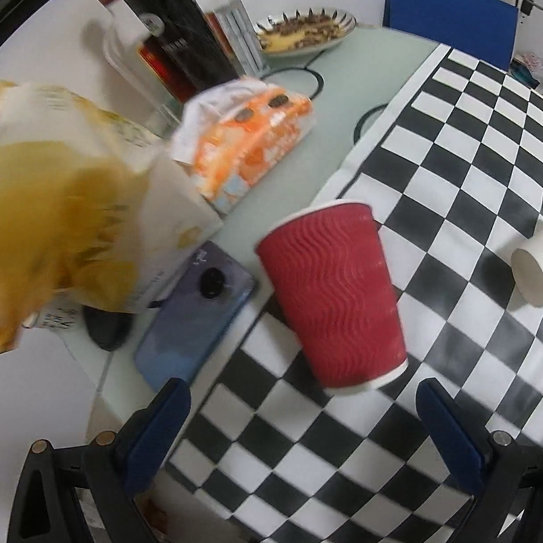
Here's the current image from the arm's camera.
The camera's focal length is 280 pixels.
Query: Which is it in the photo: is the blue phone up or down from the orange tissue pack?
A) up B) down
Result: B
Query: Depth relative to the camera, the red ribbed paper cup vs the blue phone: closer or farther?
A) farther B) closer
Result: B
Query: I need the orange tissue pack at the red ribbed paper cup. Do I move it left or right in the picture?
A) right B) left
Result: A
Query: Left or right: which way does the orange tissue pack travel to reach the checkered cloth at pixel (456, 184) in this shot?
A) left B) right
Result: B
